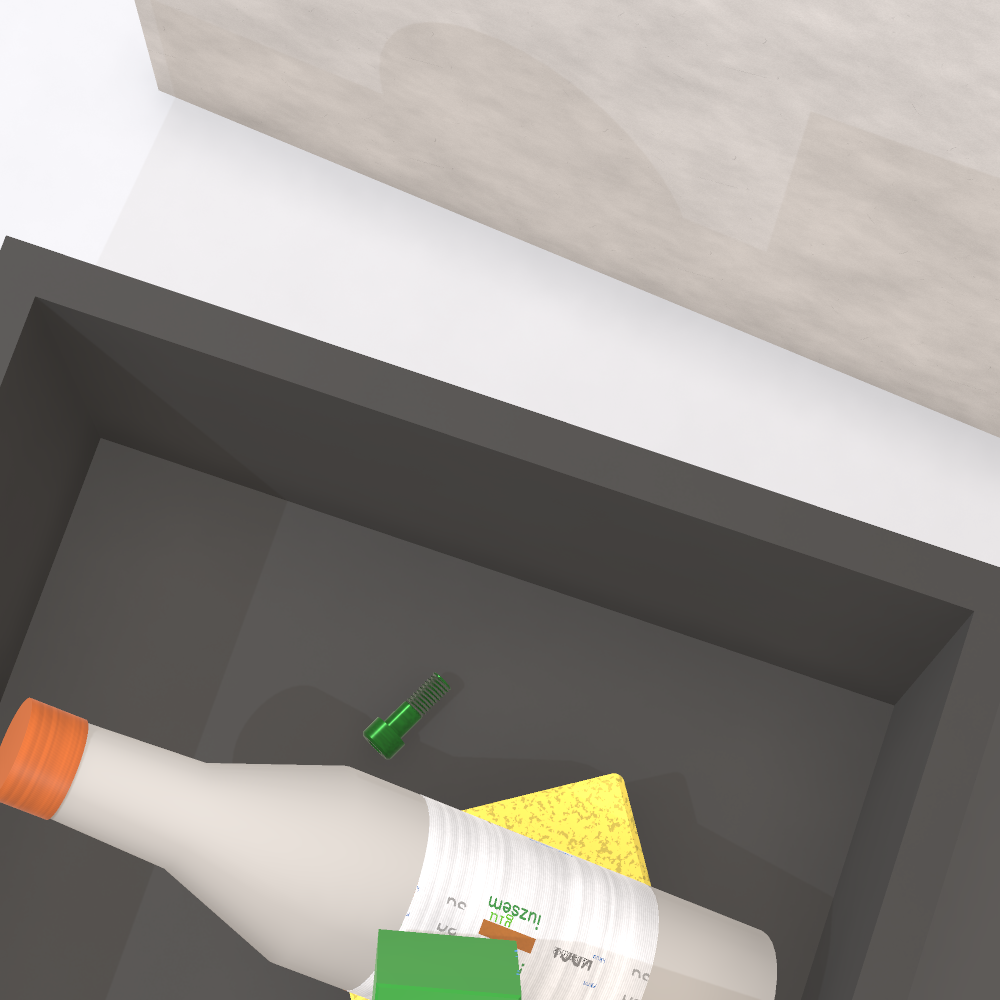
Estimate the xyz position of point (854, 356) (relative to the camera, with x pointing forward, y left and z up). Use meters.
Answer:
(1.807, -0.197, 0.080)

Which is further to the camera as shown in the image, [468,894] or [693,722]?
[693,722]

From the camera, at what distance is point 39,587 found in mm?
1043

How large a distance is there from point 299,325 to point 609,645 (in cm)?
82.6

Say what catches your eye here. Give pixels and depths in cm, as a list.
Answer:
- bottle [373, 869]: 90.5 cm

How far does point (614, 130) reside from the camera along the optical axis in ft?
5.308

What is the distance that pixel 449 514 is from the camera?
0.993 metres

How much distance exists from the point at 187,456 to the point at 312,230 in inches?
32.64

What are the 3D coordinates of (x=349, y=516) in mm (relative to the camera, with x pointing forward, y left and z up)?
(1048, 49, -5)

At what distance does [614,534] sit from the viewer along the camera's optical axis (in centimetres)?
94.2

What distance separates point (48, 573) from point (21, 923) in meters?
0.113

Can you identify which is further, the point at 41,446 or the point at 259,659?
the point at 259,659

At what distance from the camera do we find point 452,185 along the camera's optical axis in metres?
1.816

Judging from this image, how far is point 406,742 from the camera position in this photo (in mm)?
1041

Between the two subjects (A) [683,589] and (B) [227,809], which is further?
(A) [683,589]

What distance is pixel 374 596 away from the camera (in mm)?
1051

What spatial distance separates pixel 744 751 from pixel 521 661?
7.7 centimetres

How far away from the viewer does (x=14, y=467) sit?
0.946 m
